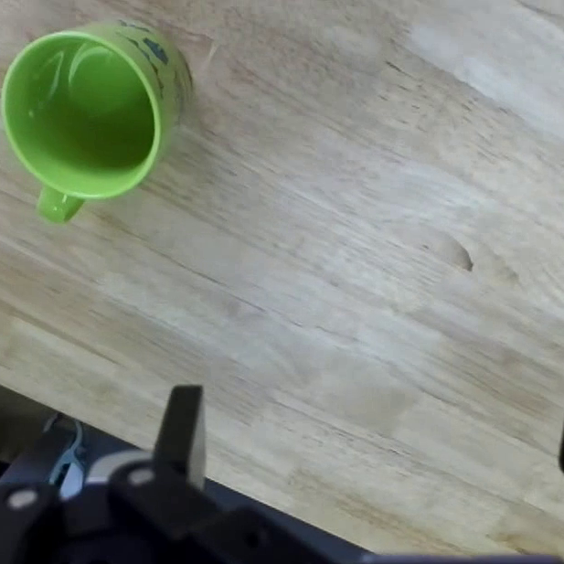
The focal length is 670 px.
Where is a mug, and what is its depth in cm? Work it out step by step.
Location: (98, 84)
Endpoints: (12, 146), (189, 72)
Span in the image = √((189 − 12)² + (146 − 72)²) = 192 px
Actual span ≈ 11.6 cm
Depth = focal length × actual span / span in the image = 670 × 11.6 / 192 = 40.5 cm
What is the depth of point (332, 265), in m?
0.48
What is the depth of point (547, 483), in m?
0.56
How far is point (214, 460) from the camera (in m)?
0.58
